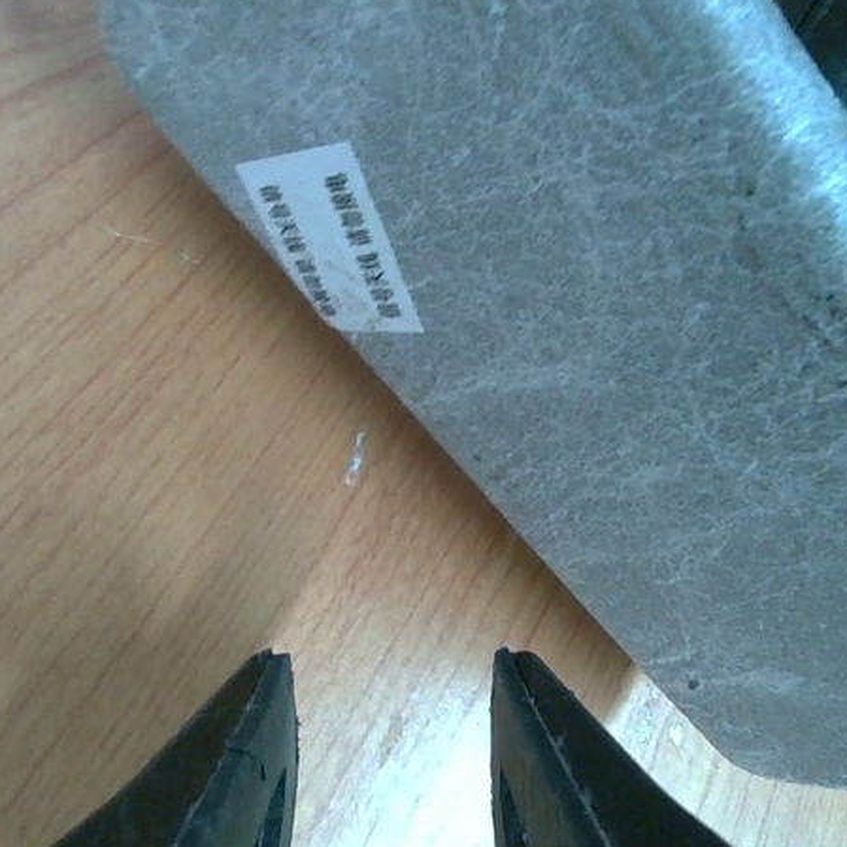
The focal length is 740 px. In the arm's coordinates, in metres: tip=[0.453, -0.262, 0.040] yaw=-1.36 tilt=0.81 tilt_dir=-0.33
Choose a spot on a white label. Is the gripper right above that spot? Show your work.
White label: at (310, 197)
Spot straight below the gripper: (314, 683)
Error right in the image ≈ -0.019 m
Error up in the image ≈ 0.057 m
Image right, in the arm's axes = (cos(yaw), sin(yaw)) = (cos(-1.36), sin(-1.36)) = (0.209, -0.978)
Image up, in the arm's axes = (-sin(yaw), cos(yaw)) = (0.978, 0.209)
Move = error right * image right + error up * image up = -0.019 * (0.209, -0.978) + 0.057 * (0.978, 0.209) = (0.052, 0.030) m
Target = tip + move = (0.453, -0.262) + (0.052, 0.030) = (0.505, -0.232) m
Length of the move = sqrt(0.052^2 + 0.030^2) = 0.060 m
Lined up (within 0.02 m)? 0.060 >= 0.02, so no
